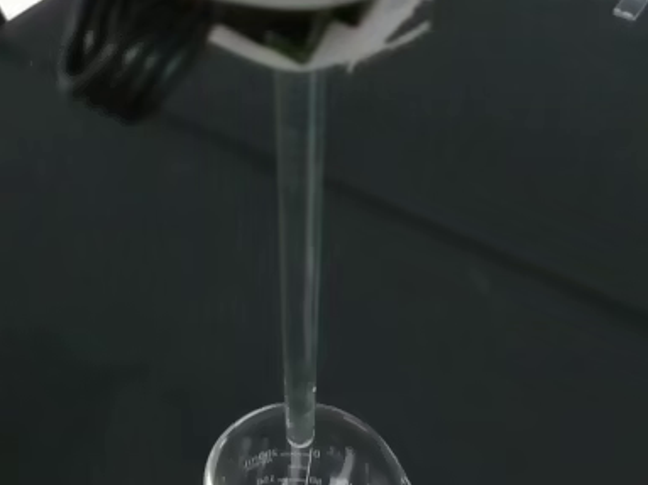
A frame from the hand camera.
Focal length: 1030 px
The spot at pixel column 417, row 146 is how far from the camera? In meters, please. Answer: 0.643m
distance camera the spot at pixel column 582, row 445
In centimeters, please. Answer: 48.8cm
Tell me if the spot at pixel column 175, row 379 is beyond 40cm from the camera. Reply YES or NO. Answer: YES
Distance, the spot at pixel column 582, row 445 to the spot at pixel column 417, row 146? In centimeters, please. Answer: 22.8cm
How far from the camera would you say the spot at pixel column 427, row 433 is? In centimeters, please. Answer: 48.3cm
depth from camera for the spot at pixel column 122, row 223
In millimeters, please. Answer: 563mm
